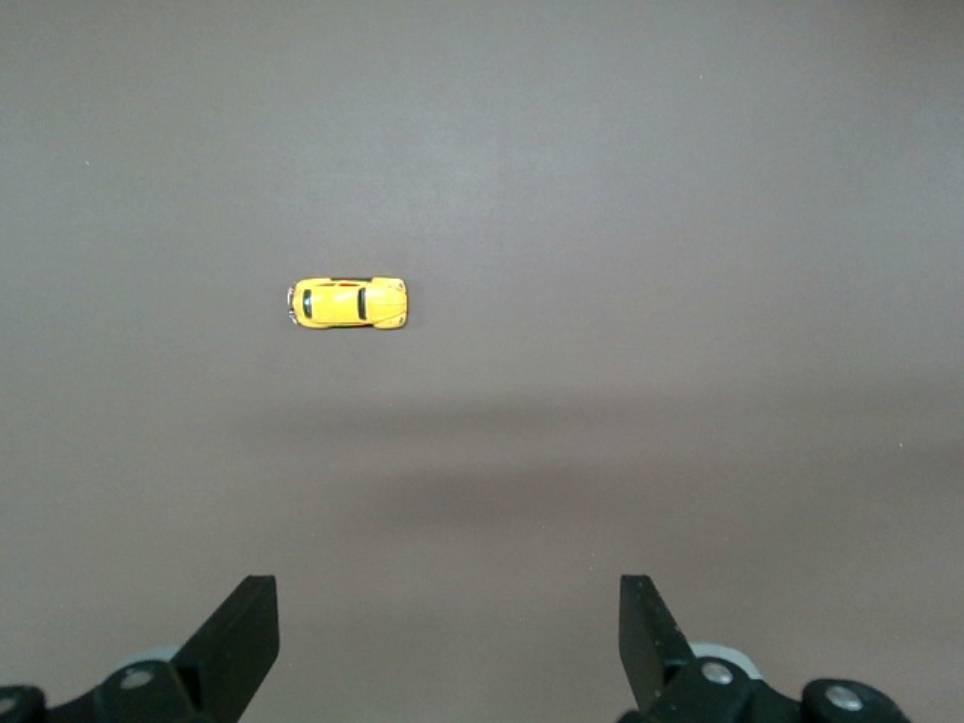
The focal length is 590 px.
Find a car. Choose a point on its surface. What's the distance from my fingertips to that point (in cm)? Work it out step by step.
Where the fingertips would meet: pixel (450, 588), depth: about 16.4 cm
Car: pixel (348, 302), depth: about 53.0 cm
Forward = object depth - fingertip depth = 53.0 - 16.4 = 36.6 cm
Right of the fingertips: about -11.5 cm
Down from the fingertips: about -12.2 cm
Distance = sqrt(forward^2 + right^2 + down^2) = sqrt(36.6^2 + (-11.5)^2 + (-12.2)^2) = 40.3 cm
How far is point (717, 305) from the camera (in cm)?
56.9
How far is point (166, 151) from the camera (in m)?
0.531
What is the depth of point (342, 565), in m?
0.604
